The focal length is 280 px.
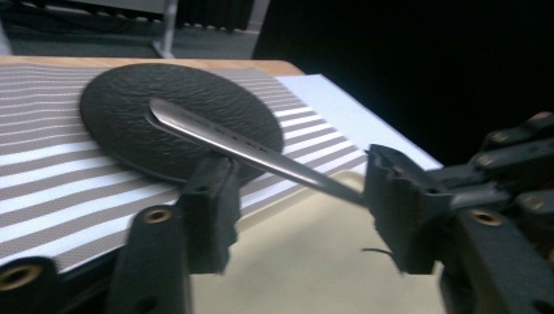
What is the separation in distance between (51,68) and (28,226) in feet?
0.73

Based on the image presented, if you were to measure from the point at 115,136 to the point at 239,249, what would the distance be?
146 millimetres

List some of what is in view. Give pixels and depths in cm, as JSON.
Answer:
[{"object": "striped woven-looking cloth mat", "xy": [59, 177], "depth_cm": 21.9}, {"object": "slim steel utensil", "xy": [242, 144], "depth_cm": 9.9}, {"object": "utensil handle", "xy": [216, 134], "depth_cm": 9.2}, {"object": "matt black plate", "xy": [131, 114], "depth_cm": 28.6}]

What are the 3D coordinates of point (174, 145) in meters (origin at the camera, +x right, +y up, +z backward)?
(-0.101, 0.011, -0.279)

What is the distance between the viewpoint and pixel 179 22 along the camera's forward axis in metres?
2.14

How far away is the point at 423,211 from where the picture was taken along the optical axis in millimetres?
76

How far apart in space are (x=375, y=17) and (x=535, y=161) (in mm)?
1102

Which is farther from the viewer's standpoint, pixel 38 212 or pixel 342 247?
pixel 342 247

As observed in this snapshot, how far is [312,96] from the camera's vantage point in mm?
520

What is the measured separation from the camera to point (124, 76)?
1.034 feet

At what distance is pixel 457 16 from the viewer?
34.52 inches

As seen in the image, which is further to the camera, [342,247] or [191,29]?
[191,29]

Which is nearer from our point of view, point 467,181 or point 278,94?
point 467,181

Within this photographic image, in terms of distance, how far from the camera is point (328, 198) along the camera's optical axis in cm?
31.7

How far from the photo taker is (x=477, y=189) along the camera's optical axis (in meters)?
0.10

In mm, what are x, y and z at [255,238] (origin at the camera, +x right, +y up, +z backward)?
(-18, -69, -241)

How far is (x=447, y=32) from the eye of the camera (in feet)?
2.97

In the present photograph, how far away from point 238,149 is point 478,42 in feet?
3.44
